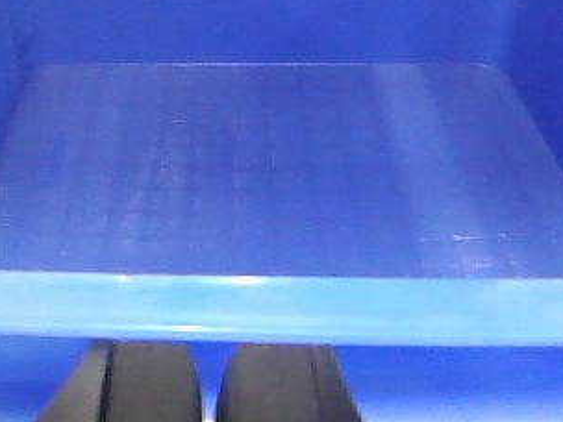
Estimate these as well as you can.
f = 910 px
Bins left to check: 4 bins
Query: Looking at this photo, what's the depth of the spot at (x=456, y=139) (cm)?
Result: The distance from the camera to the spot at (x=456, y=139) is 50.6 cm.
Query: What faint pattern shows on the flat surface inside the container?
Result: Faint grid-like lines
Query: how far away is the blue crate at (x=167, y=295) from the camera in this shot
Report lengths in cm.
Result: The distance between the camera and the blue crate at (x=167, y=295) comes out to 16.2 cm.
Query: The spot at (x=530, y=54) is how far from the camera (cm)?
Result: The distance between the lens and the spot at (x=530, y=54) is 52.4 cm.
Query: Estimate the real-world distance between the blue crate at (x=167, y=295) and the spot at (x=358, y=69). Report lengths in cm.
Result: Taking depth into account, the blue crate at (x=167, y=295) and the spot at (x=358, y=69) are 42.7 cm apart.
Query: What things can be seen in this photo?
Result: A blue bin and two dark gripper fingers
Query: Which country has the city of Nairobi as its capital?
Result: Kenya
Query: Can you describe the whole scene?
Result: The camera looks into a blue container with a smooth, slightly shiny floor and a lighter blue rim running across the view. Two dark gripper fingers poke in from the bottom of the picture. Nothing appears to be lying inside the container.
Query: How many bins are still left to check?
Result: 4 bins
